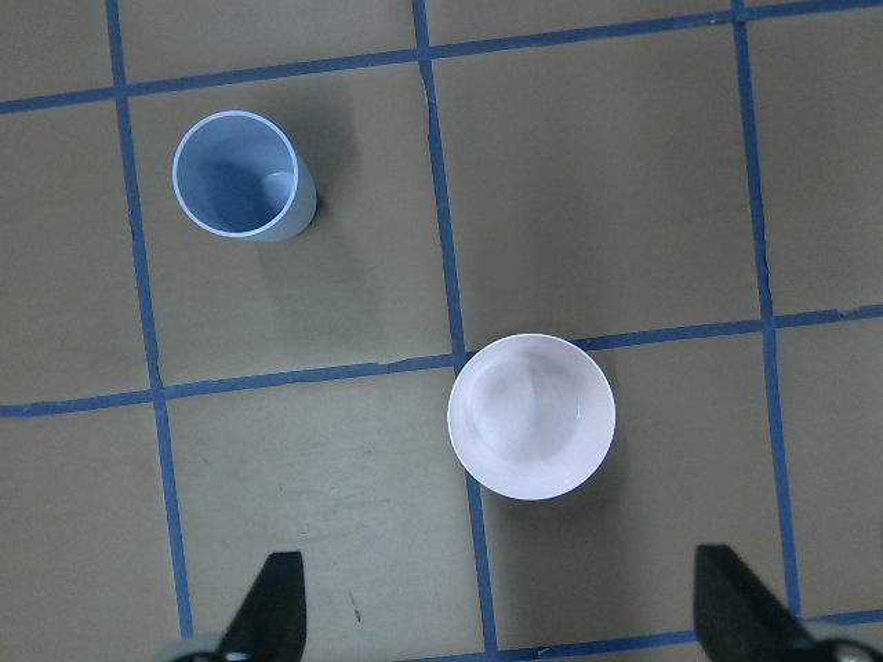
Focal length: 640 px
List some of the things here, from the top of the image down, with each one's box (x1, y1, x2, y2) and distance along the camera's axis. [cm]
blue cup: [172, 110, 316, 241]; 47.6 cm
white plate: [447, 334, 615, 501]; 50.4 cm

